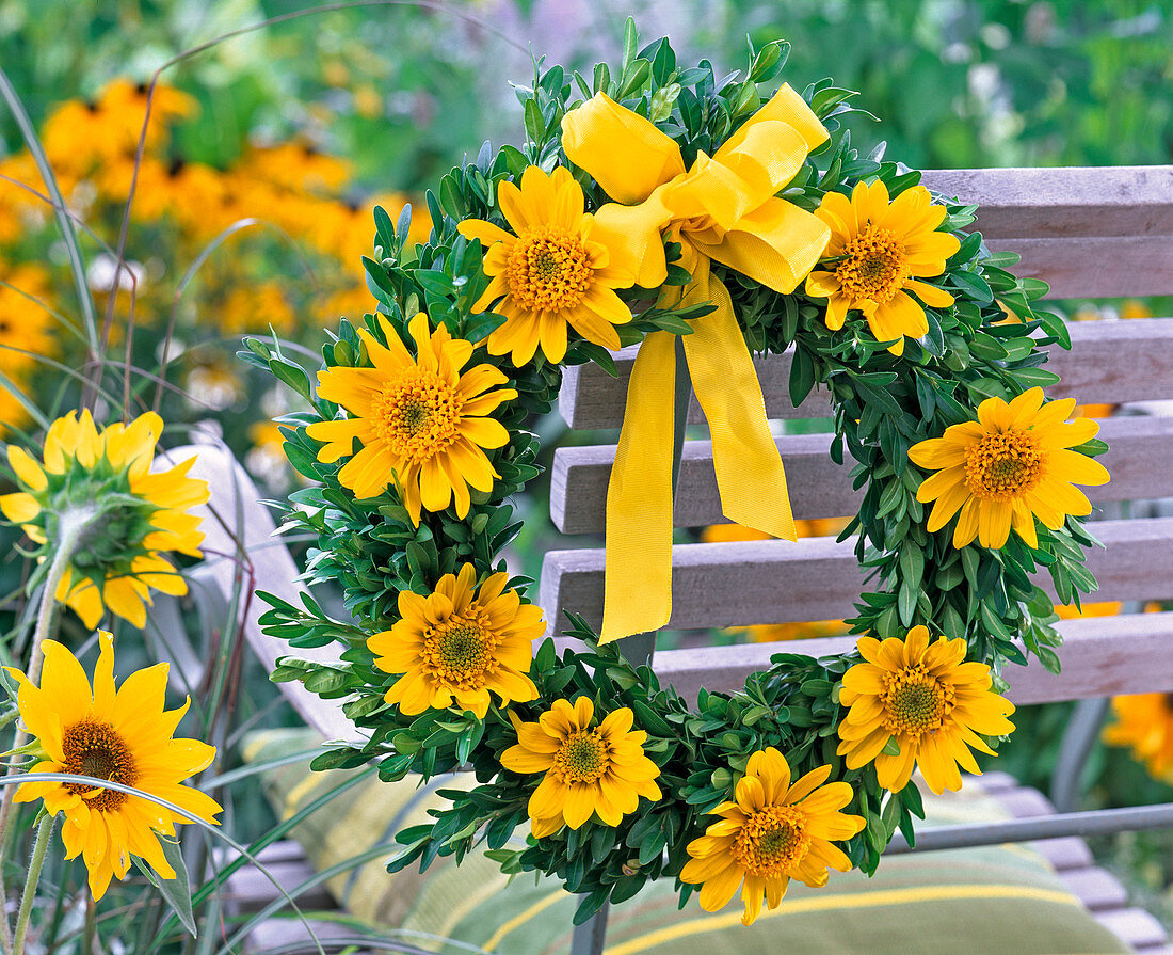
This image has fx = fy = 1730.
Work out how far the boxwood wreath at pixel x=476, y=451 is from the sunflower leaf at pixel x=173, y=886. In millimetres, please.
It's about 238 millimetres.
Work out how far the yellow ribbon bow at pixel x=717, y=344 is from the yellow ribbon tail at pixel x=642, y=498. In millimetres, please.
It's about 85 millimetres.
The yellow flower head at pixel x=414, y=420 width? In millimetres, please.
About 92 millimetres, judging by the image.
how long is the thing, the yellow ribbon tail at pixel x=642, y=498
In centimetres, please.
Roughly 15.0 centimetres at its longest.
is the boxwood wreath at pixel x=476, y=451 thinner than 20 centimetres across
No.
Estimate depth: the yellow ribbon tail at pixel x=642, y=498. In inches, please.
Its depth is about 33.7 inches.
